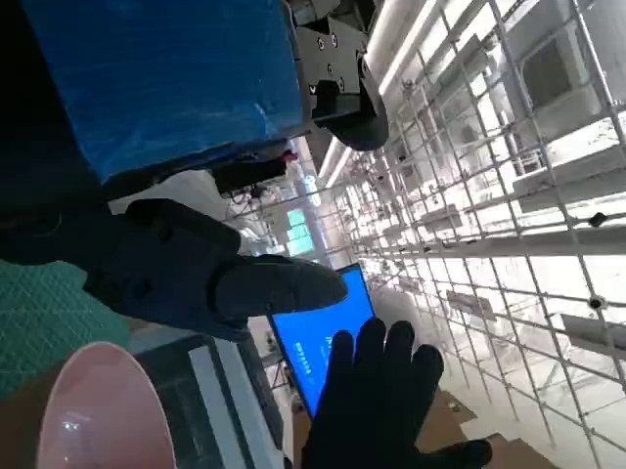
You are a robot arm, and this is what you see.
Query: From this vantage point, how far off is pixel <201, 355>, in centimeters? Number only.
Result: 108.0
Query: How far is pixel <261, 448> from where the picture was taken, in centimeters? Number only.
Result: 109.9
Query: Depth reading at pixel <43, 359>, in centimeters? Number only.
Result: 37.2
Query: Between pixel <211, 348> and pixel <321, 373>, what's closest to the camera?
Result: pixel <211, 348>
